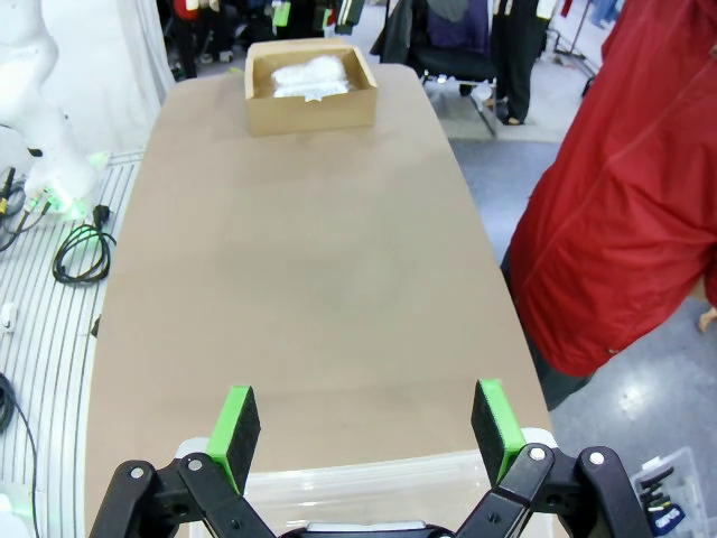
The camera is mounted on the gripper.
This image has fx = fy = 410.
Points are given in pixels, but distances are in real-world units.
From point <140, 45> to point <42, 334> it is 160.6 centimetres.
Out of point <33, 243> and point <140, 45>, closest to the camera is point <33, 243>.
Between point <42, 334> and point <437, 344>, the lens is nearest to point <437, 344>.
